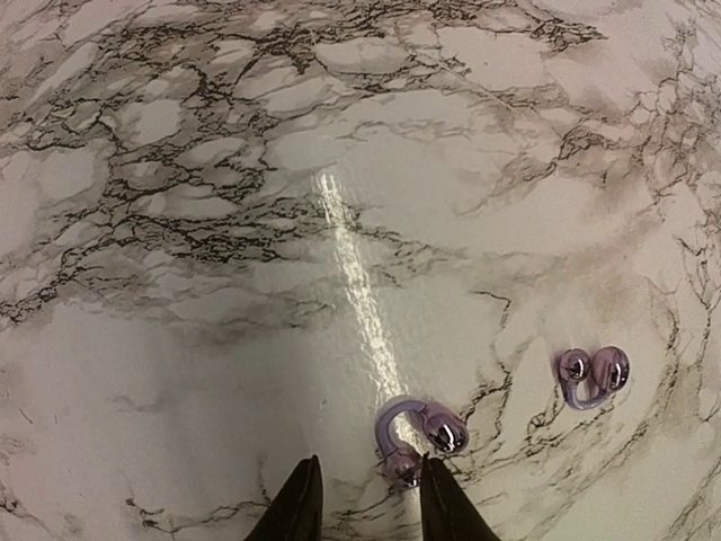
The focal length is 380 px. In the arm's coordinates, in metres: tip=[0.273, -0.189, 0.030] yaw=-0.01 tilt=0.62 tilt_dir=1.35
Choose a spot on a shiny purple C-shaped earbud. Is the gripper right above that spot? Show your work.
Shiny purple C-shaped earbud: pixel (610, 366)
Spot straight below the gripper: (360, 451)
Error right in the image ≈ 0.092 m
Error up in the image ≈ 0.023 m
Image right, in the arm's axes = (cos(yaw), sin(yaw)) = (cos(-0.01), sin(-0.01)) = (1.000, -0.010)
Image up, in the arm's axes = (-sin(yaw), cos(yaw)) = (0.010, 1.000)
Move = error right × image right + error up × image up = 0.092 × (1.000, -0.010) + 0.023 × (0.010, 1.000) = (0.092, 0.022) m
Target = tip + move = (0.273, -0.189) + (0.092, 0.022) = (0.365, -0.167) m
Length of the move = √(0.092² + 0.022²) = 0.095 m
Lined up (within 0.02 m)? 0.095 ≥ 0.02, so no
